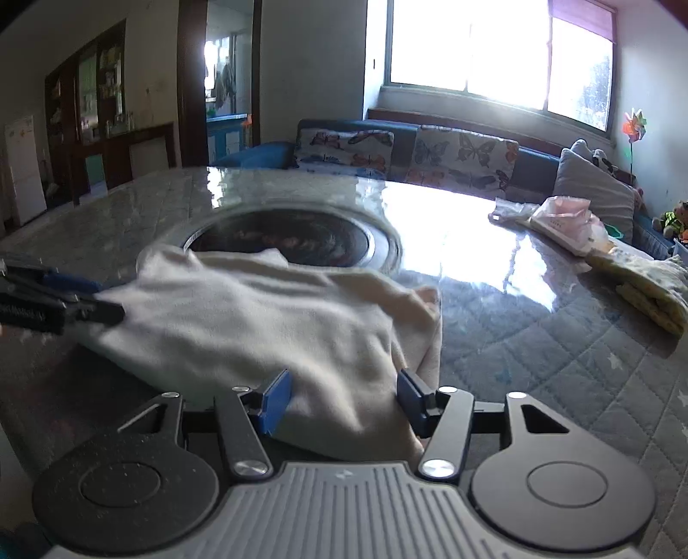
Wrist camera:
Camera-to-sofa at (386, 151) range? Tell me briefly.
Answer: About 1733 mm from the camera.
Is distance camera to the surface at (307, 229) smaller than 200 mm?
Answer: no
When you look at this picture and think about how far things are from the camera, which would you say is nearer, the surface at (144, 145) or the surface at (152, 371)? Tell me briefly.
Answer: The nearer one is the surface at (152, 371).
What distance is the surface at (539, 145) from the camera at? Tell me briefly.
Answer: Approximately 1814 mm.
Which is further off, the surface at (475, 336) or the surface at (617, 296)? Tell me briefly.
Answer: The surface at (617, 296) is farther.
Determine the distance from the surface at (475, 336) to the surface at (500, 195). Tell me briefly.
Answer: Around 1680 mm.
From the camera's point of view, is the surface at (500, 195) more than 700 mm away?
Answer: yes
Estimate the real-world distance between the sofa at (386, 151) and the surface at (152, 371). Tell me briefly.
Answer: Just about 1843 mm.
